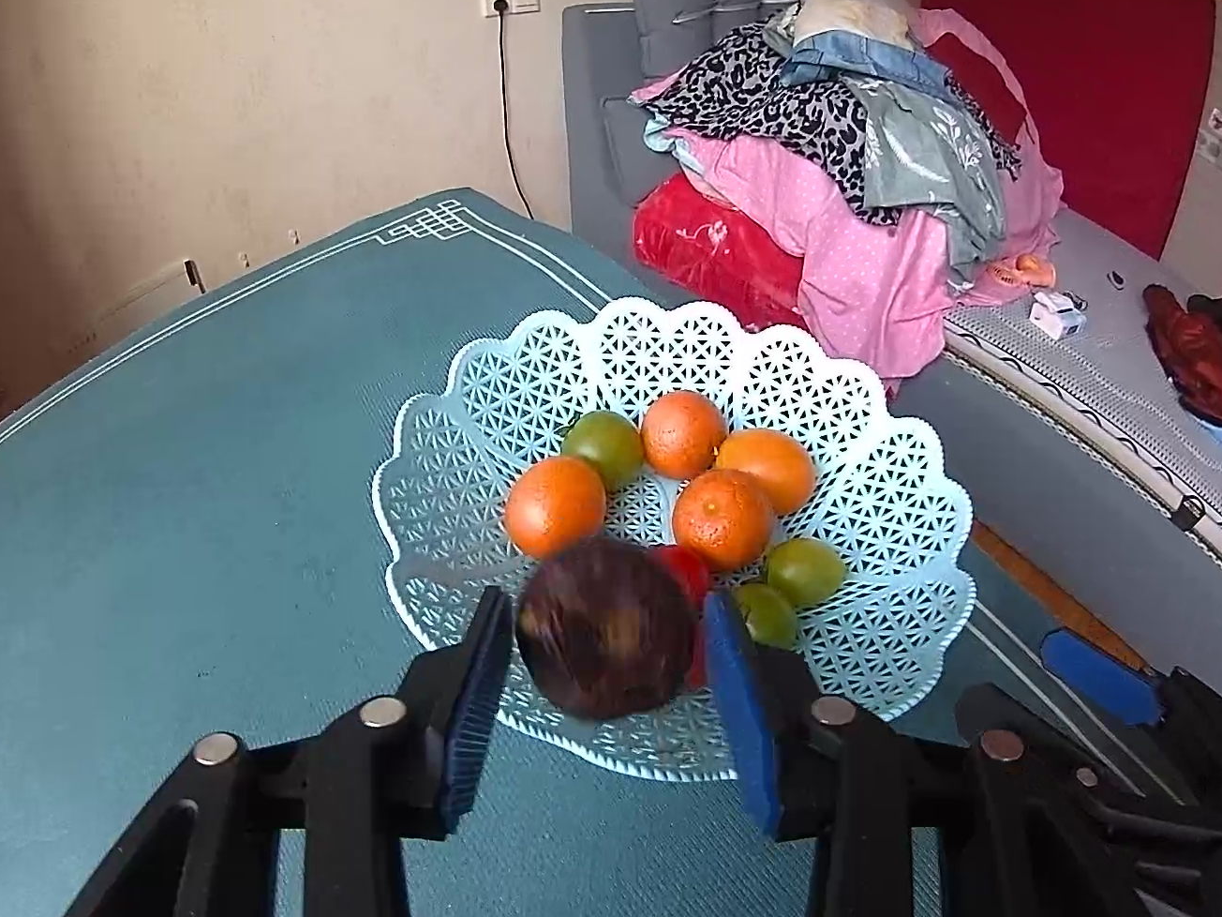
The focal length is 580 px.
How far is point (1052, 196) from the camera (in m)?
1.465
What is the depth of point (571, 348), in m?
0.264
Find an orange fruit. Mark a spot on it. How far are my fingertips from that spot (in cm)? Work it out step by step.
Where the fingertips would meet: at (602, 611), depth ≈ 13.1 cm
Orange fruit: at (554, 506), depth ≈ 20.7 cm
Ahead = object depth − fingertip depth = 20.7 − 13.1 = 7.6 cm
Right of the fingertips ≈ -1.7 cm
Down from the fingertips ≈ -1.8 cm
Distance = √(ahead² + right² + down²) = √(7.6² + (-1.7)² + (-1.8)²) = 8.0 cm
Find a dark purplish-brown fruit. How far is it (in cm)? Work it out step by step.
Location: (606, 624)
Edge pixels: (529, 672), (682, 590)
Apparent size = √((682 − 529)² + (672 − 590)²) = 174 px
Real size ≈ 3.9 cm
Depth = focal length × real size / apparent size = 580 × 3.9 / 174 = 13.0 cm
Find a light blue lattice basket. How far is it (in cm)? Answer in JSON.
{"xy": [887, 506], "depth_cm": 21.6}
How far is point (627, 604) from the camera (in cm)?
12.3
